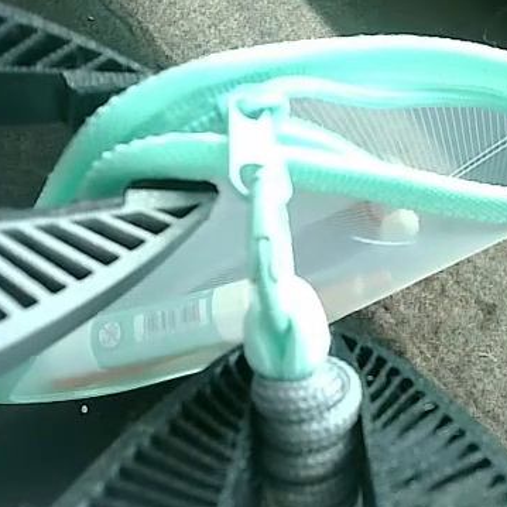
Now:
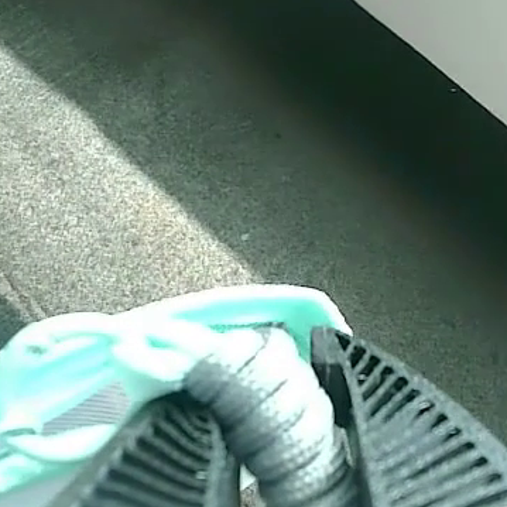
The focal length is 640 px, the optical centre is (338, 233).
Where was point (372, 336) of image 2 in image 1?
out of view
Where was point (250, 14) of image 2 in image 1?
out of view
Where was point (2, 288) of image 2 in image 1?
hidden
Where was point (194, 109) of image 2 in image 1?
out of view
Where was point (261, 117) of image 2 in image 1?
out of view
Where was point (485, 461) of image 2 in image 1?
on the gripper
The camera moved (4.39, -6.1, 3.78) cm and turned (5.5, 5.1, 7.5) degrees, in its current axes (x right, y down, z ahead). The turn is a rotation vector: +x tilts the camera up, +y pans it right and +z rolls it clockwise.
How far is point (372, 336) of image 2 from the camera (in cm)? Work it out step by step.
Same point in image 1: out of view, so can't triangulate
Depth by eye ~ 34.9 cm
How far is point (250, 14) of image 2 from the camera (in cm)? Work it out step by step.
Same point in image 1: out of view, so can't triangulate
Depth by eye ~ 42.9 cm
